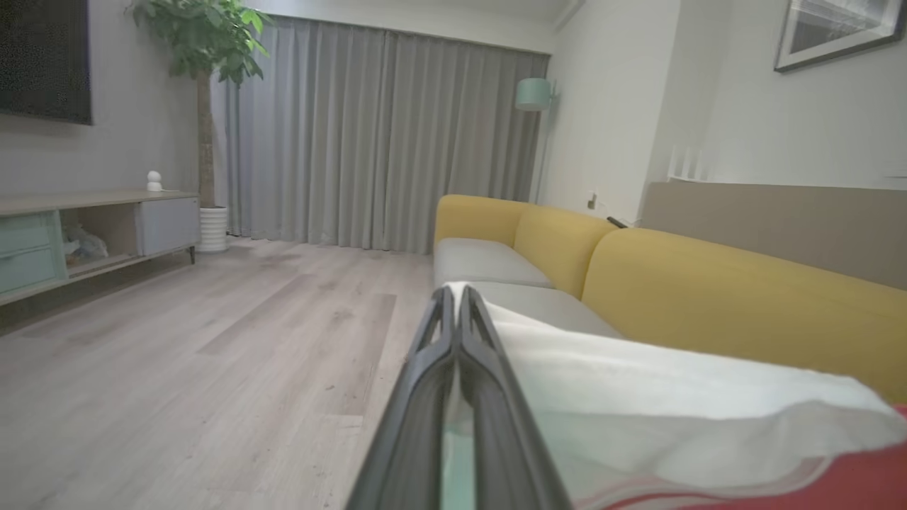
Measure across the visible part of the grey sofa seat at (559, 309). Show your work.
True size: about 55.9 cm
Edge pixels: (482, 281), (615, 329)
Apparent size = sqrt((615 - 482)^2 + (329 - 281)^2) = 141 px
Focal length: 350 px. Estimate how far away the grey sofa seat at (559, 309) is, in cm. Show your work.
Depth = focal length * true size / apparent size = 350 * 55.9 / 141 = 138.8 cm
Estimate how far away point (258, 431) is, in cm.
100.2
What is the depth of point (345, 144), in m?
3.317
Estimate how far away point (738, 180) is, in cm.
144.0
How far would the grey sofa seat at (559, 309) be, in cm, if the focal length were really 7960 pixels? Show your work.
Depth = focal length * true size / apparent size = 7960 * 55.9 / 141 = 3155.8 cm
